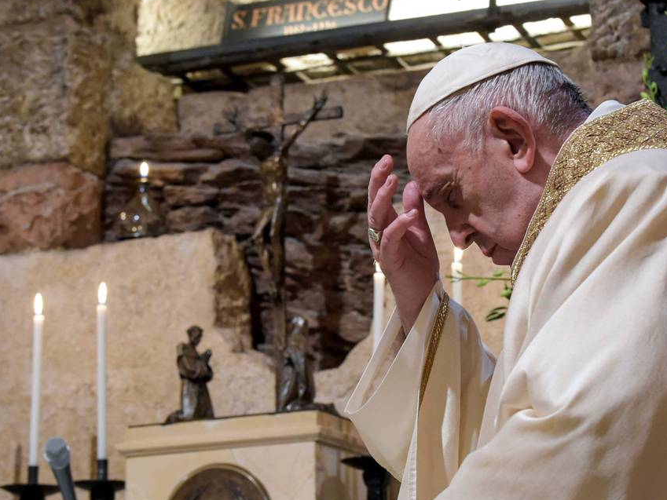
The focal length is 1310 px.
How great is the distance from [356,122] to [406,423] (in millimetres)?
3205

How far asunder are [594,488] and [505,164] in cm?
56

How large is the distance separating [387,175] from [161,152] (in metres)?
3.50

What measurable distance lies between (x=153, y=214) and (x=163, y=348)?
58 centimetres

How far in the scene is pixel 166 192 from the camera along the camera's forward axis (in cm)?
527

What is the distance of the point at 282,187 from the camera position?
472 centimetres

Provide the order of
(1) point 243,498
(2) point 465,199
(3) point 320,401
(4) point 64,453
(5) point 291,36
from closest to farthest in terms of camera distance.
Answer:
(2) point 465,199 → (4) point 64,453 → (1) point 243,498 → (3) point 320,401 → (5) point 291,36

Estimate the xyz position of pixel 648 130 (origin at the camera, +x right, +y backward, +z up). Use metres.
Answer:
(0.40, -1.66, 0.15)

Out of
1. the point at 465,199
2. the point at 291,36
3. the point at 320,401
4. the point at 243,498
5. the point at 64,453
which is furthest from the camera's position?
the point at 291,36

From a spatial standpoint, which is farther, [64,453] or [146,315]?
[146,315]

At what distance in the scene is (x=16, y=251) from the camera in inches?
198

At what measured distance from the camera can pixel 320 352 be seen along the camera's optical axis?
491 cm

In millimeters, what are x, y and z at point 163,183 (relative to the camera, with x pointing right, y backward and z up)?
(-684, -5266, 269)

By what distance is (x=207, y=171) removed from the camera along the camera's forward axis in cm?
524

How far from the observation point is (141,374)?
4696mm

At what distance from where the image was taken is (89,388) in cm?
475

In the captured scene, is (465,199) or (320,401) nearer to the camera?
(465,199)

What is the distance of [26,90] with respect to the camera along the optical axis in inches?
205

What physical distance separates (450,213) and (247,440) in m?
1.68

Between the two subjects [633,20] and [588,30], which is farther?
[588,30]

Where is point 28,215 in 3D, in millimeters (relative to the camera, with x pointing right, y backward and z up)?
(-1177, -5053, 133)

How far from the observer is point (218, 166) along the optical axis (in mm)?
5236

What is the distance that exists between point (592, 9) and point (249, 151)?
181 centimetres
